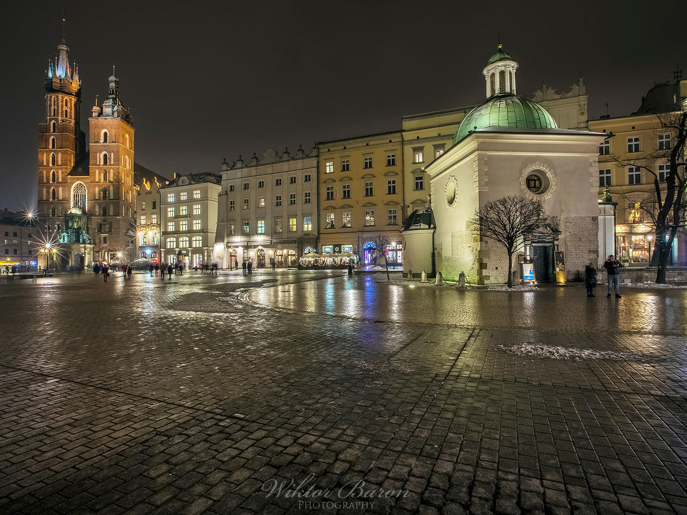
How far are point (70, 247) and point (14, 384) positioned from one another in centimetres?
8233

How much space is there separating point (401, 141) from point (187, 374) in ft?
158

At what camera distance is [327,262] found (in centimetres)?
5070

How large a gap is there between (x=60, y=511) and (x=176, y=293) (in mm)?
19281

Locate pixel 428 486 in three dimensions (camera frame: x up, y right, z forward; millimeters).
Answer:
(-1767, 654, 2909)

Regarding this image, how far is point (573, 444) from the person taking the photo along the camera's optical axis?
356 cm

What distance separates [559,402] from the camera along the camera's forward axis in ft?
15.3

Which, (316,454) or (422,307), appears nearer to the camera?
(316,454)

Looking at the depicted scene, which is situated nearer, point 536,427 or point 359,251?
point 536,427

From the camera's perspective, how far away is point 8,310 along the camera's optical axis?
14053mm

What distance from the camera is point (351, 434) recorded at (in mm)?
3794

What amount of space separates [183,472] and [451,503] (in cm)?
214

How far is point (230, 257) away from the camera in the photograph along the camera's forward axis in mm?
63985

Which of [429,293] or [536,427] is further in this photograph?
[429,293]

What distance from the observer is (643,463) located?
322cm

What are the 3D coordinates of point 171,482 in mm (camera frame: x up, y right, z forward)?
(-1776, -1357, 2966)

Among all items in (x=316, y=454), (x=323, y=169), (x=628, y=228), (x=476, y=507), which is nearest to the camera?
(x=476, y=507)

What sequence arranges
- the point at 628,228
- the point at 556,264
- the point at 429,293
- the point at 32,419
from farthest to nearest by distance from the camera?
the point at 628,228 > the point at 556,264 > the point at 429,293 > the point at 32,419

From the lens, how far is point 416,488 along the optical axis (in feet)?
9.45

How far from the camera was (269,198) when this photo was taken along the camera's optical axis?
59.9m

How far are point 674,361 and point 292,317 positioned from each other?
348 inches

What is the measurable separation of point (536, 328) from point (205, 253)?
214 ft

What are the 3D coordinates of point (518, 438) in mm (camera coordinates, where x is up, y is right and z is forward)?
(-1774, 1713, 3710)
